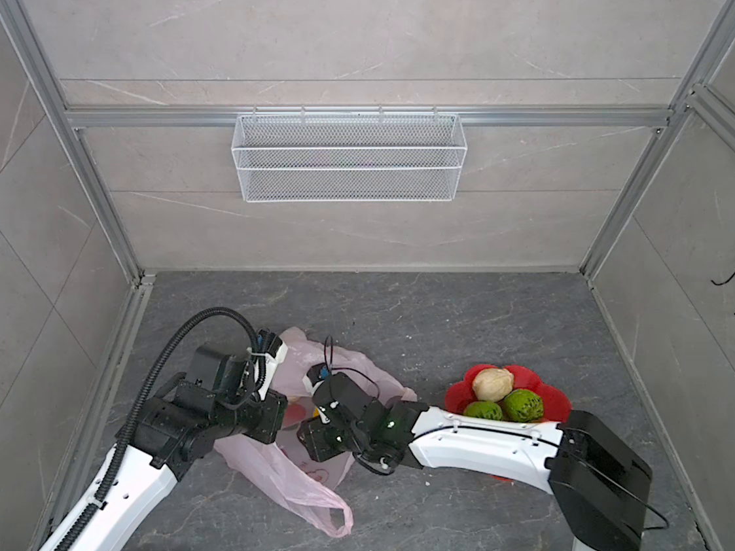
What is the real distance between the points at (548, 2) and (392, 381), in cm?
69.2
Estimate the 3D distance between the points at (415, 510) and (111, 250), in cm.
91.7
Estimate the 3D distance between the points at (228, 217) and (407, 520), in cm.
76.9
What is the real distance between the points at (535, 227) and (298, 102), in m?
0.641
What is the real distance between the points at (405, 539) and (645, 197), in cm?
89.4
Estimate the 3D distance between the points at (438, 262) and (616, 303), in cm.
45.1
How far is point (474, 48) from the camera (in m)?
0.856
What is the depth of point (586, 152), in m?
1.039
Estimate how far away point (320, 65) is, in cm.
87.6
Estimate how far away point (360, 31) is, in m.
0.826
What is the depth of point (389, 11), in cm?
80.7
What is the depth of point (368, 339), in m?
1.097
